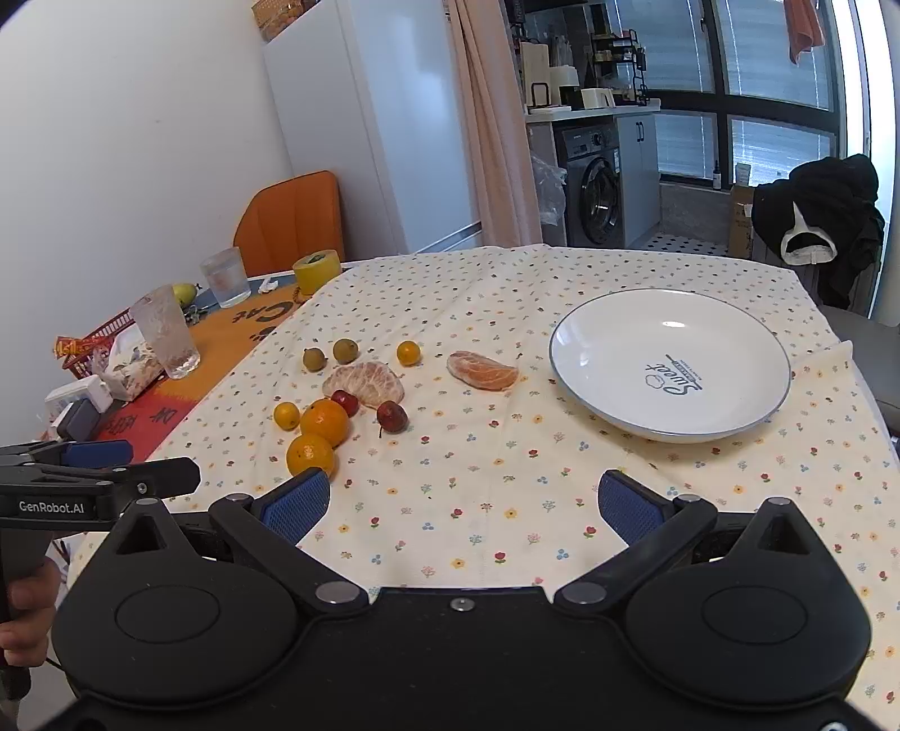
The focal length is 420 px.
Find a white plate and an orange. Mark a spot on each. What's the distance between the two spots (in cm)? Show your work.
White plate: pixel (670, 366), depth ≈ 33.7 cm
Orange: pixel (326, 420), depth ≈ 32.7 cm
Offset across the image ≈ 29.6 cm
Depth offset = 33.7 − 32.7 = 1.0 cm
Distance = √(offset across the image² + depth offset²) = √(29.6² + 1.0²) = 29.6 cm
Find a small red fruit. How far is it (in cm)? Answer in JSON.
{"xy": [348, 402], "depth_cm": 36.5}
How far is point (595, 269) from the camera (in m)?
0.533
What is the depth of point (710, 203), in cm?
218.1
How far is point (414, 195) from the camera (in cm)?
110.2
